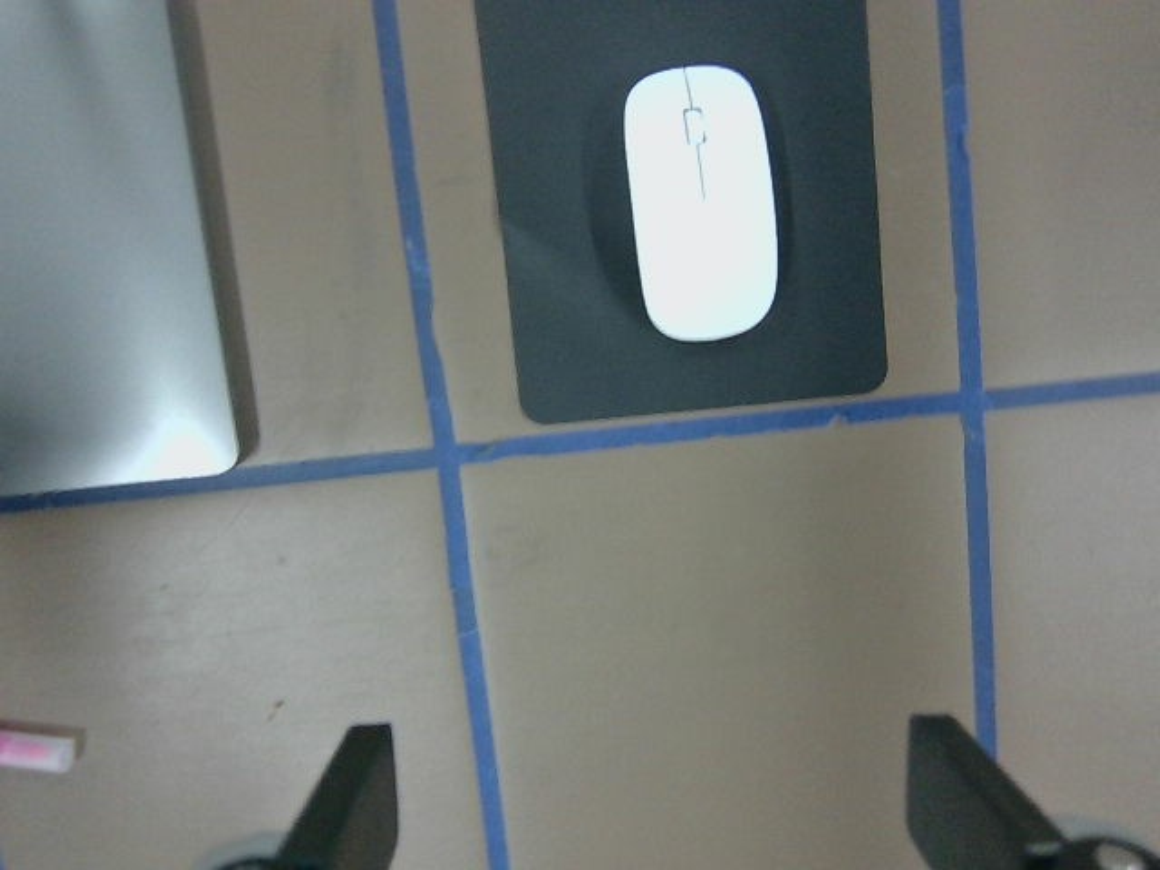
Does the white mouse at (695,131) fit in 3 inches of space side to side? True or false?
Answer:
true
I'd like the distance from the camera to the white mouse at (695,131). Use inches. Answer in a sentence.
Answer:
The white mouse at (695,131) sits about 13.4 inches away.
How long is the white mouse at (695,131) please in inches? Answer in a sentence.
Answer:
My estimate is 4.3 inches.
